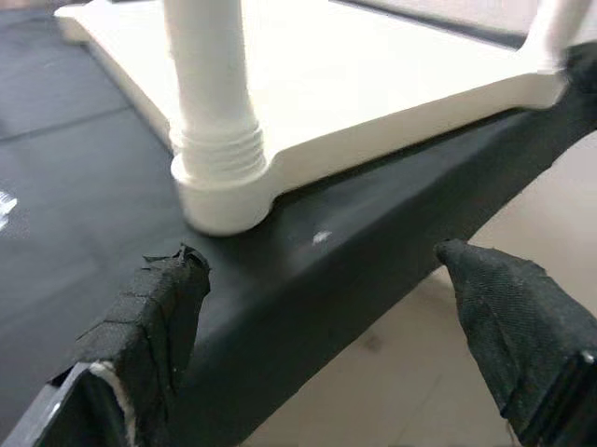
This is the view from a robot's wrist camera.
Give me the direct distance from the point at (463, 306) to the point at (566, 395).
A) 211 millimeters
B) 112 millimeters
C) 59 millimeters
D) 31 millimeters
D

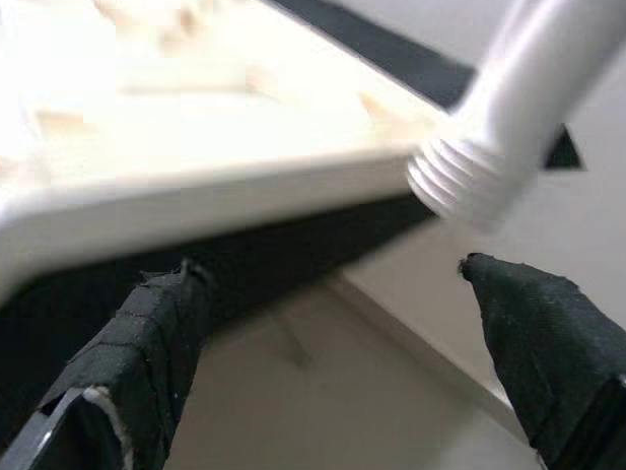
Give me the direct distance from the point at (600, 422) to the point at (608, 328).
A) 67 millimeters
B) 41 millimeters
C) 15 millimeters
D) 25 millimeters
C

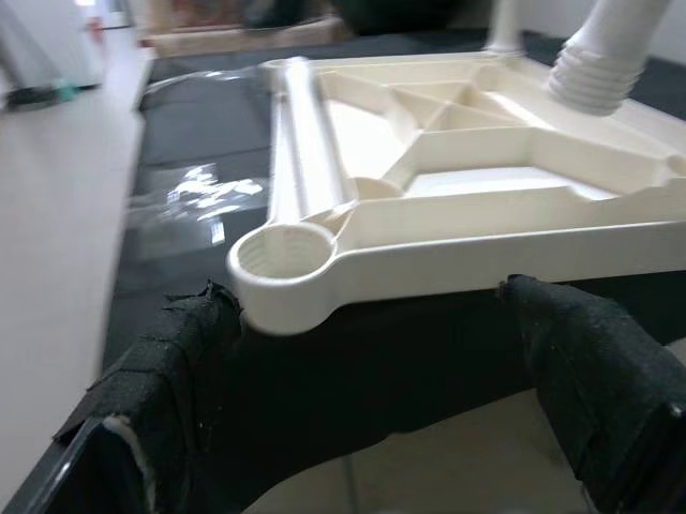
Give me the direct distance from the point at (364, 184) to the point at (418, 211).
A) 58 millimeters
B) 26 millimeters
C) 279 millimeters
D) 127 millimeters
A

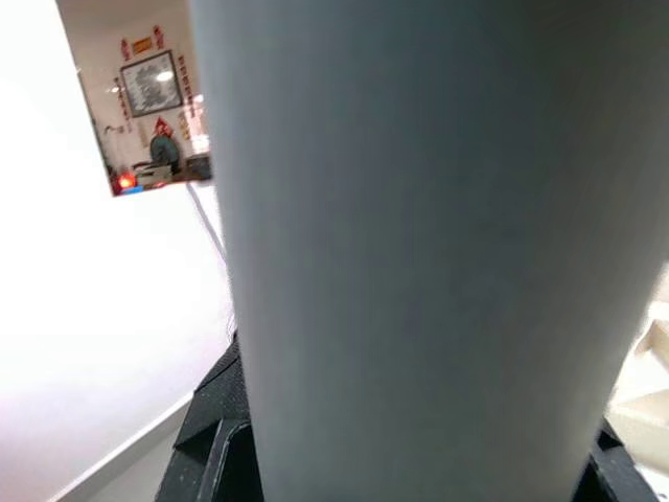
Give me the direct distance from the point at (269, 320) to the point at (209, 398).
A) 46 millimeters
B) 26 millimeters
B

